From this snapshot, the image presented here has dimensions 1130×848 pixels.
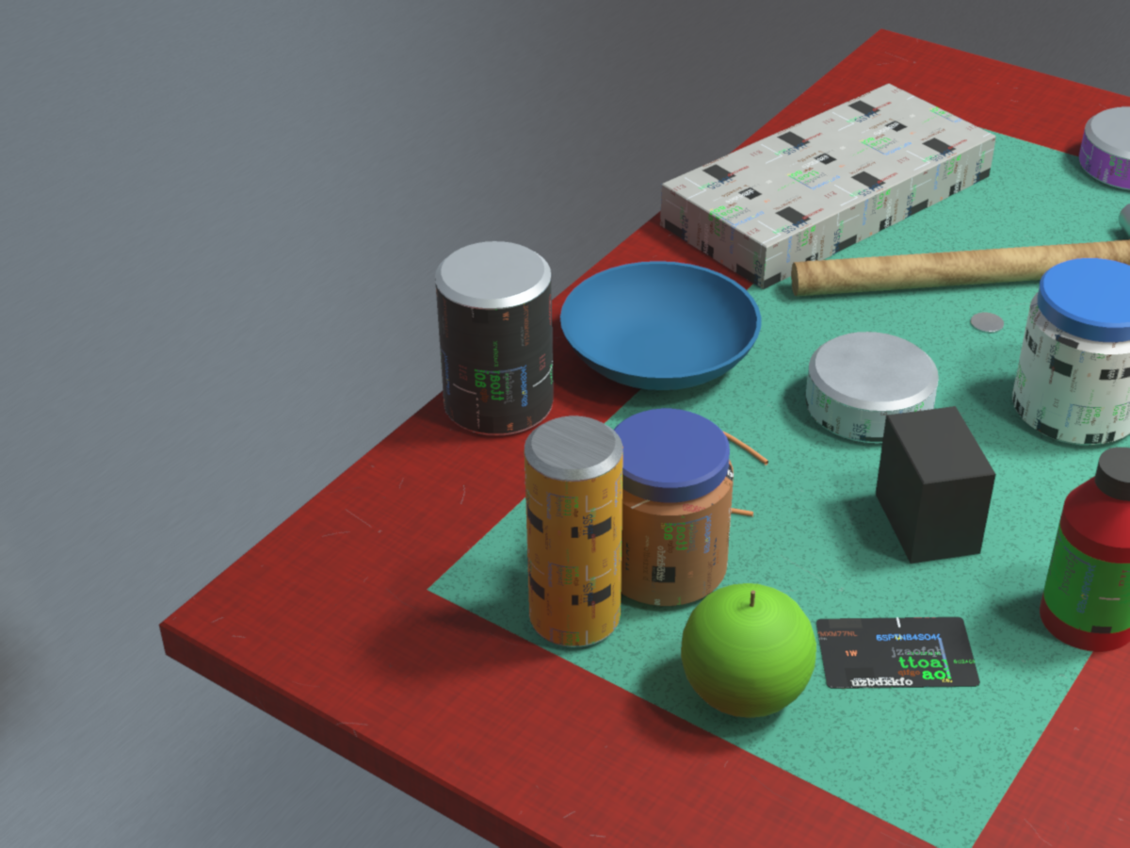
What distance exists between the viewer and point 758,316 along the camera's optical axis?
1177 millimetres

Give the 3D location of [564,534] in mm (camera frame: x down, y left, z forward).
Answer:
(60, 0, 922)

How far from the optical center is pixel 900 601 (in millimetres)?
1008

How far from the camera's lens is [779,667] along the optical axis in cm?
89.9

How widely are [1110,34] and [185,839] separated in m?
2.26

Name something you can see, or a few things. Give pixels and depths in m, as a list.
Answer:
- box [934, 484]: 0.994 m
- jar [673, 506]: 0.955 m

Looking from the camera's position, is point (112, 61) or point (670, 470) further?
point (112, 61)

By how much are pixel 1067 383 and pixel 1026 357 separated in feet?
0.12

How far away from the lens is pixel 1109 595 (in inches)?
37.29

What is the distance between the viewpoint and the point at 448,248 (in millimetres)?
2589

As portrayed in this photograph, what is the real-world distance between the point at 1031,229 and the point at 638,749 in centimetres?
60.7

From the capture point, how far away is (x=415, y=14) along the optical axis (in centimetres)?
321.4

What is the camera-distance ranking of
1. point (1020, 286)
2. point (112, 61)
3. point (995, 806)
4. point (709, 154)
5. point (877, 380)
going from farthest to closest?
point (112, 61) → point (709, 154) → point (1020, 286) → point (877, 380) → point (995, 806)

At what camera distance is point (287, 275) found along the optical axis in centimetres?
253.6

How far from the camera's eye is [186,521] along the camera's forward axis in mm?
2115

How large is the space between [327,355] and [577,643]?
146.2 cm

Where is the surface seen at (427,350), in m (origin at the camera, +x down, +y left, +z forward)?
(-0.103, 0.192, 2.388)

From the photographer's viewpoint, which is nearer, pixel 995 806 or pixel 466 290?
pixel 995 806
